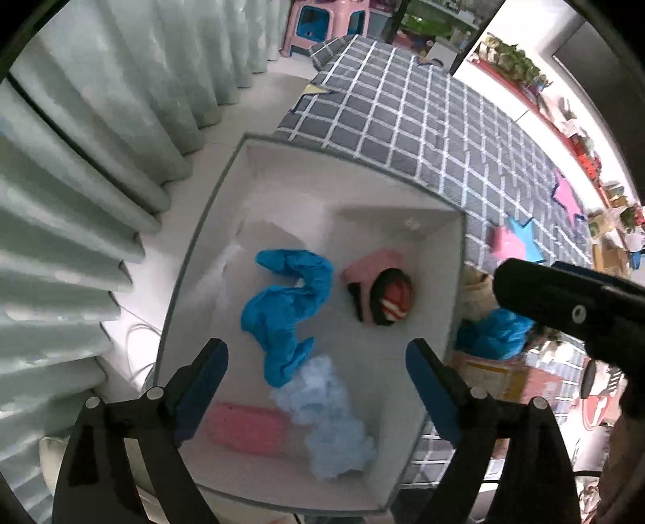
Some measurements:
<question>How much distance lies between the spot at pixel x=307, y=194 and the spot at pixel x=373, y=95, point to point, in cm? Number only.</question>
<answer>22.9</answer>
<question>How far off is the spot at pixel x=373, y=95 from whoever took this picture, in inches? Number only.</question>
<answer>12.2</answer>
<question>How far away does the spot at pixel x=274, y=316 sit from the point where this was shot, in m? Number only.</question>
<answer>0.202</answer>
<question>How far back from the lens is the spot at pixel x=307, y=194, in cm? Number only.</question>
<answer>25.2</answer>
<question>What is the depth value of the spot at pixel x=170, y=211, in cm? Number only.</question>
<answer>78.7</answer>
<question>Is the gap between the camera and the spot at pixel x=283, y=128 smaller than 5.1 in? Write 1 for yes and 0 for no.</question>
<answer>0</answer>
